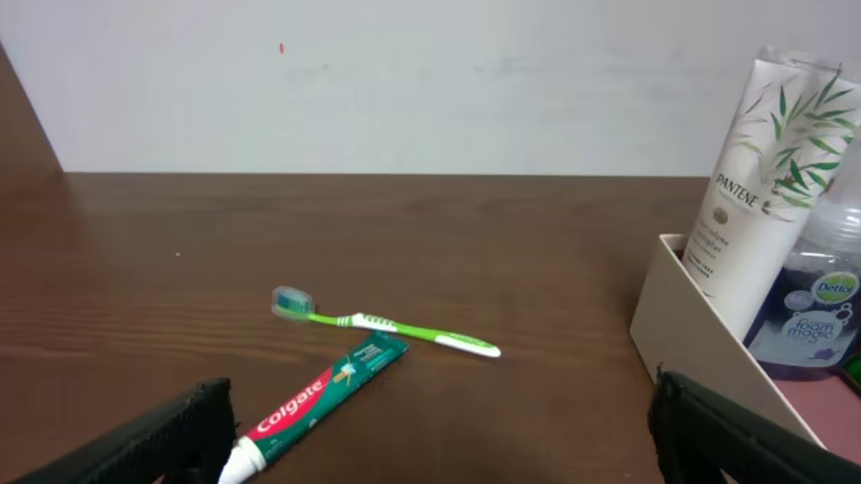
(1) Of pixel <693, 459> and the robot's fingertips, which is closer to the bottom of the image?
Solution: Pixel <693, 459>.
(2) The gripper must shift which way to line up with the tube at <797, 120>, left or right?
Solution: right
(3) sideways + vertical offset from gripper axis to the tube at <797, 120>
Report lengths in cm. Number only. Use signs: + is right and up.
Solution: 17.5, 3.4
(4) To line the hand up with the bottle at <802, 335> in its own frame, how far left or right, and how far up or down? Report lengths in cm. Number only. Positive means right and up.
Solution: 24.1, -10.6
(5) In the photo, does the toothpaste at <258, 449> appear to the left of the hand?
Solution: Yes.
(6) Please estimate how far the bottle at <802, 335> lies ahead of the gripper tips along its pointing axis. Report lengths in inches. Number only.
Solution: 6.2
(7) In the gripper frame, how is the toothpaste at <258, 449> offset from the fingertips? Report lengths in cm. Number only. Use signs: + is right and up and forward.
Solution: -9.9, -14.1, 9.8
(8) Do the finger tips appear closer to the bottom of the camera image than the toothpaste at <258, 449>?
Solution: No.
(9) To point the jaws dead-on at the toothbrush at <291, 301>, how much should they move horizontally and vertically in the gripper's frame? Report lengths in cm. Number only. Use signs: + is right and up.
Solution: -11.6, -12.8
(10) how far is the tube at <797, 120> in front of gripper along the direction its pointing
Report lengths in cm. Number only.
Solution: 14.3
